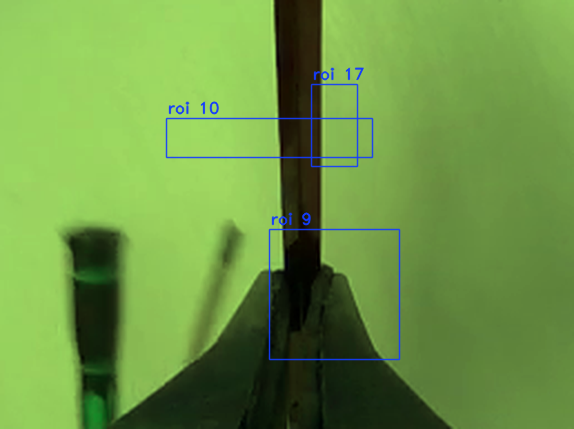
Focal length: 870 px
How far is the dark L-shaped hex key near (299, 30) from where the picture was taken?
4.7 inches

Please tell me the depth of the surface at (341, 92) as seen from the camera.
10.7 inches

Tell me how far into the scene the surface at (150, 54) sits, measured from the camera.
11.7 inches

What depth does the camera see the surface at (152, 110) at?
11.8 inches

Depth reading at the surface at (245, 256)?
11.6 inches

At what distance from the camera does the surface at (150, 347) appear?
12.5 inches

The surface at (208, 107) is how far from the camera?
11.5 inches

